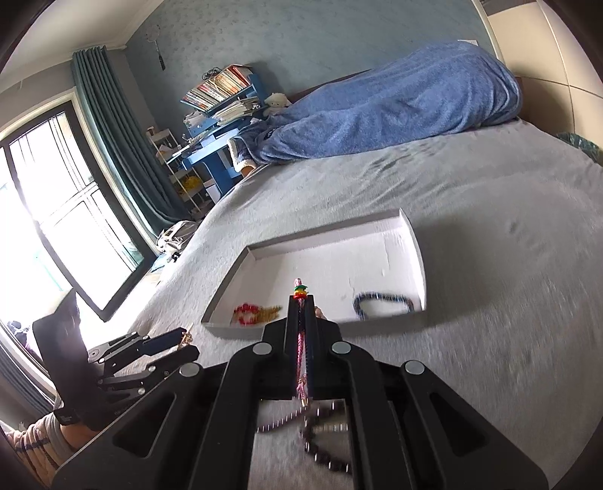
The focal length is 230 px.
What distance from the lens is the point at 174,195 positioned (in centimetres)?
197.0

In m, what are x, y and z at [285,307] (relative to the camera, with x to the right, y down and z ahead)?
(-0.018, 0.083, 0.314)

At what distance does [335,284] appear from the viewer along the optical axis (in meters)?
0.31

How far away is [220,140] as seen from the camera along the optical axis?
1436 millimetres

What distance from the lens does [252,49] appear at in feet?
4.29

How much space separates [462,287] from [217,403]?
0.875 ft

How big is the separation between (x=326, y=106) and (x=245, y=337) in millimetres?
1137

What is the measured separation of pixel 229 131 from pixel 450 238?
1.49m

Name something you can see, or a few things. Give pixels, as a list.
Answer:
- dark blue braided bracelet (383, 297)
- shallow white cardboard tray (417, 241)

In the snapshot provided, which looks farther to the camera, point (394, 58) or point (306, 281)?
point (394, 58)

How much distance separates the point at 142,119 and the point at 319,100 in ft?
6.30

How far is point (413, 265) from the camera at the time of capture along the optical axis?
270 millimetres

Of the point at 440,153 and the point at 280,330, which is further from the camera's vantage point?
the point at 440,153

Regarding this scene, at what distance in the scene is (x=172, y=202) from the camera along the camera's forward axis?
6.435ft

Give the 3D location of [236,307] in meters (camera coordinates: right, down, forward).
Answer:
(-0.100, 0.096, 0.355)

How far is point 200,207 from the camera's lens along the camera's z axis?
2.17 m

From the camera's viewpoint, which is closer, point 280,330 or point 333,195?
point 280,330

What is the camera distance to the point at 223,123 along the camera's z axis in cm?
123.2
